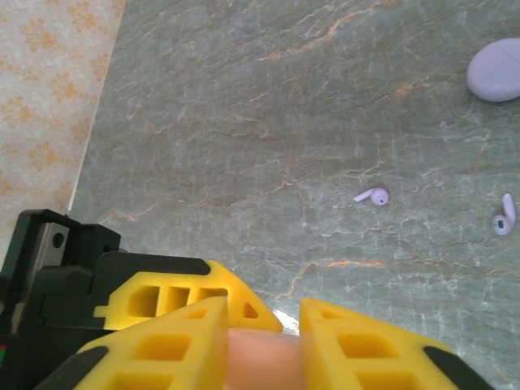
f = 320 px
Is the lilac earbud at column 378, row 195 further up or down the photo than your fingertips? Up
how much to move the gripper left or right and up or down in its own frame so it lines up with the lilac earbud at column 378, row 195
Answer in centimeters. Right 10.7 cm, then down 6.0 cm
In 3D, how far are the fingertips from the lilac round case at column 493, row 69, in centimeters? 27.7 cm
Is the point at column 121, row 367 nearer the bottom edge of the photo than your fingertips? Yes
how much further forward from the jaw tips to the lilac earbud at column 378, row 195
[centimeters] 19.7 cm
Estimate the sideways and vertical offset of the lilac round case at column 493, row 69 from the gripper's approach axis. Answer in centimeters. Right 18.4 cm, then up 5.1 cm
